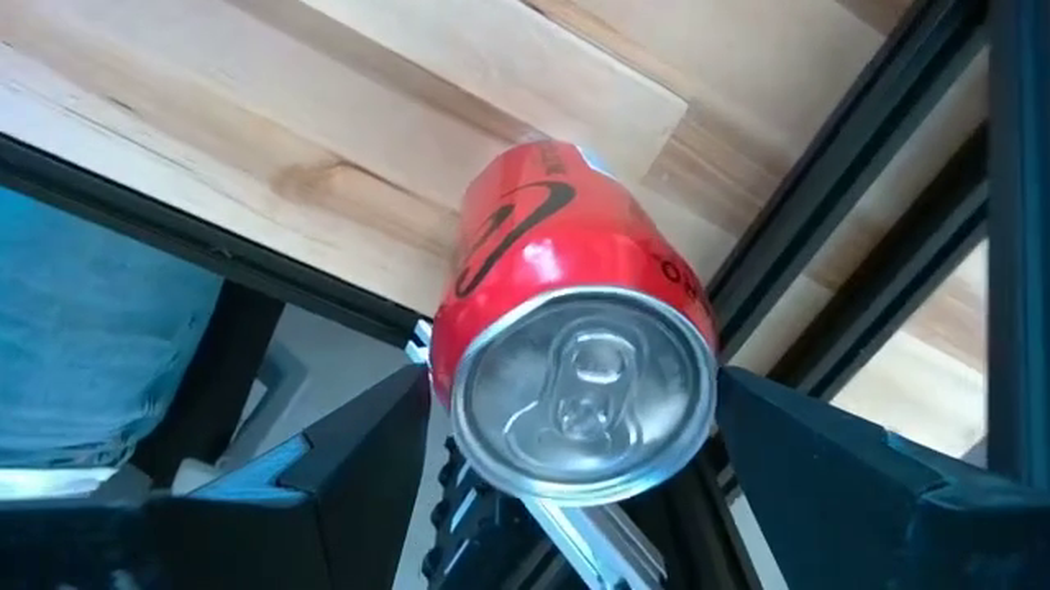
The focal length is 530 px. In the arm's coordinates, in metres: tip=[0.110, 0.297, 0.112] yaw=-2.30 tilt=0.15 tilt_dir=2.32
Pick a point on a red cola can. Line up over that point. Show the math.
Red cola can: at (575, 367)
Spot straight below the gripper: (587, 387)
Offset right in the image ≈ -0.003 m
Offset up in the image ≈ 0.004 m
Image right, in the arm's axes = (cos(yaw), sin(yaw)) = (cos(-2.30), sin(-2.30)) = (-0.666, -0.746)
Image up, in the arm's axes = (-sin(yaw), cos(yaw)) = (0.746, -0.666)
Move = offset right * image right + offset up * image up = -0.003 * (-0.666, -0.746) + 0.004 * (0.746, -0.666) = (0.005, 0.000) m
New position = tip + move = (0.110, 0.297) + (0.005, 0.000) = (0.115, 0.297) m
Length of the move = sqrt(0.005^2 + 0.000^2) = 0.005 m
Lined up to begin with (within 0.02 m)? 0.005 < 0.02, so yes
